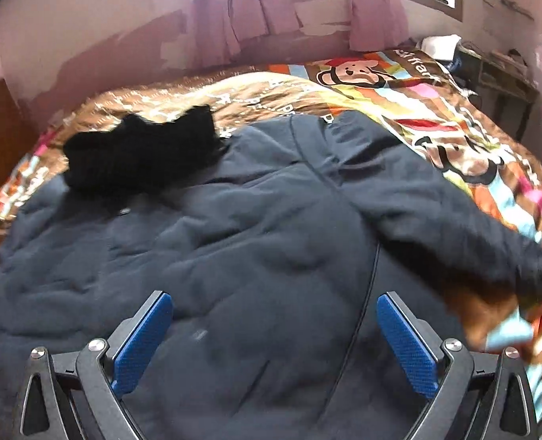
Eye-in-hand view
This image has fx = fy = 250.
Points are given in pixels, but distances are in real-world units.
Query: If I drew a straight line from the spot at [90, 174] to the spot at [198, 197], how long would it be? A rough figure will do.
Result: Somewhere around 175 mm.
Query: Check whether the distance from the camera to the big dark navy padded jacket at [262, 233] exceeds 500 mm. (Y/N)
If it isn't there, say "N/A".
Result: N
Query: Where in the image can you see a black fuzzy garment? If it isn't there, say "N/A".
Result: [140, 154]
